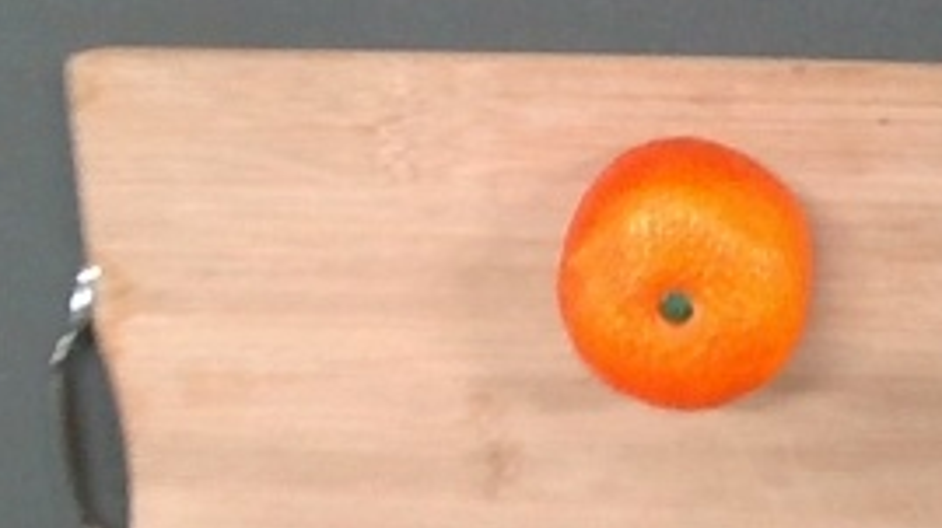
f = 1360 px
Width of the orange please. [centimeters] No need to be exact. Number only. 6
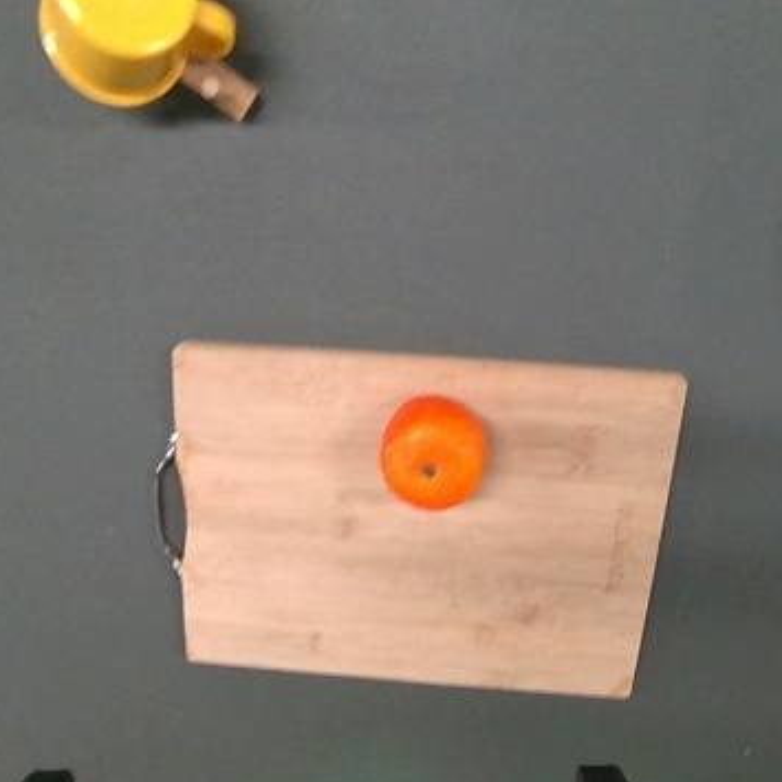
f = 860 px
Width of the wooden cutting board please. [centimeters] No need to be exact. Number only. 32
